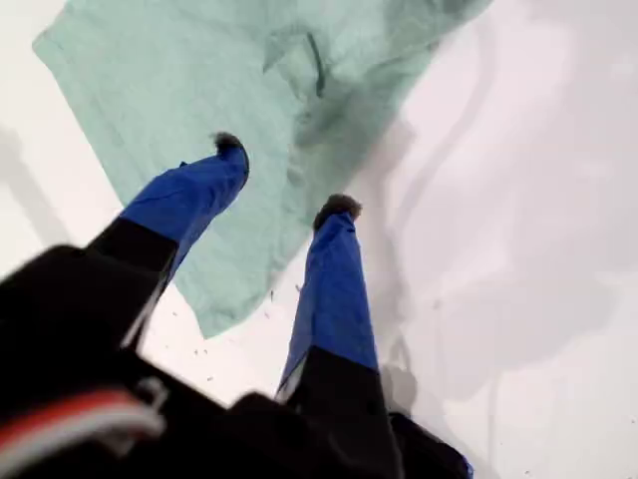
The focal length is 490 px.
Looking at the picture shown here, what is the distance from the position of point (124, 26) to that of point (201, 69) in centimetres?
6.5

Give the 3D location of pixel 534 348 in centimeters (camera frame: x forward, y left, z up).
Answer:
(35.1, -15.6, -7.8)

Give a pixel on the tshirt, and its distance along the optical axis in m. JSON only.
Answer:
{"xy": [189, 90], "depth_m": 0.350}

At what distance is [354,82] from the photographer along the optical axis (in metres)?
0.321

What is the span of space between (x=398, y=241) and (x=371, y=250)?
0.021 meters

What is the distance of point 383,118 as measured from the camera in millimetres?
328

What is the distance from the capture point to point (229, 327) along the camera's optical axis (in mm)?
400

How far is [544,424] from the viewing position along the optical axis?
1.200ft

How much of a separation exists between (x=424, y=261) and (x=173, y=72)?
0.223 m

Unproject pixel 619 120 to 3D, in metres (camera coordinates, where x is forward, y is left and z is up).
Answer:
(0.299, -0.184, 0.072)

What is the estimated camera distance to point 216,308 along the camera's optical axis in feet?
1.305

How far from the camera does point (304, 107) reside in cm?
33.4

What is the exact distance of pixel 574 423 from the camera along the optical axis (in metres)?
0.361

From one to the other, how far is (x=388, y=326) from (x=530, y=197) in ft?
0.445

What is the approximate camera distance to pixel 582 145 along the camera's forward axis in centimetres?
30.7
